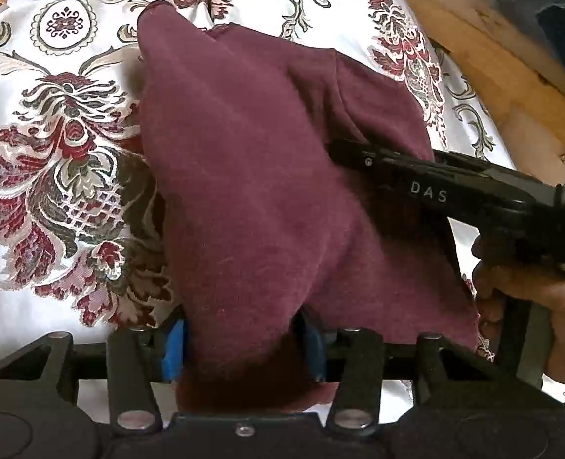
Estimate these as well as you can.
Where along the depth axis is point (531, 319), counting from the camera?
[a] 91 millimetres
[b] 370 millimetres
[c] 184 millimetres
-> [c] 184 millimetres
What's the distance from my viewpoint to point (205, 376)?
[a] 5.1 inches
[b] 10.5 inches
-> [a] 5.1 inches
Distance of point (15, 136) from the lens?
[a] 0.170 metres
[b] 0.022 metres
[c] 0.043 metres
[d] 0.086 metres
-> [a] 0.170 metres
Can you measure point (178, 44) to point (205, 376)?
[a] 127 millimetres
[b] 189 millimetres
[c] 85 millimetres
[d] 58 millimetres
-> [b] 189 millimetres
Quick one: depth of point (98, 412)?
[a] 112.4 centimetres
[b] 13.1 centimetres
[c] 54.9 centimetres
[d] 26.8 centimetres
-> [b] 13.1 centimetres
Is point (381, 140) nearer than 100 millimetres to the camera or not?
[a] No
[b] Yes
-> [a] No
